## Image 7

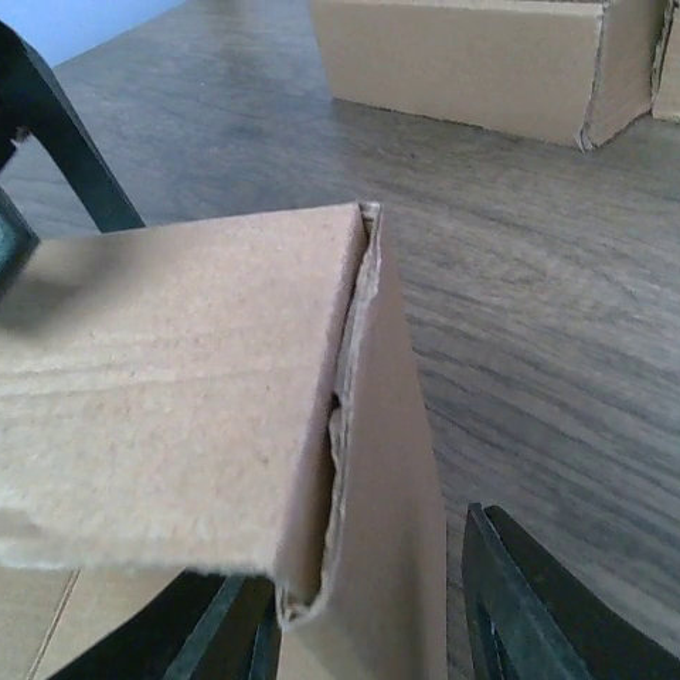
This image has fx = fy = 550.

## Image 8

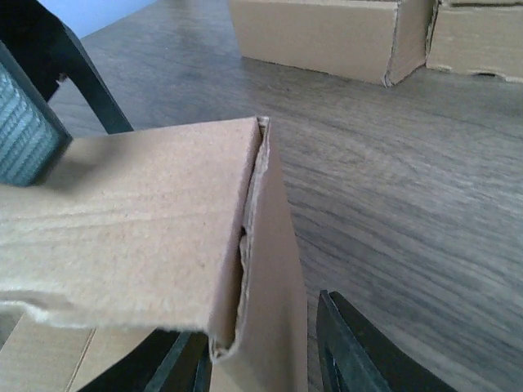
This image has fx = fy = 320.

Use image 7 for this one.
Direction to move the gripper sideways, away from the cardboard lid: right.
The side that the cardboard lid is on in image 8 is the left.
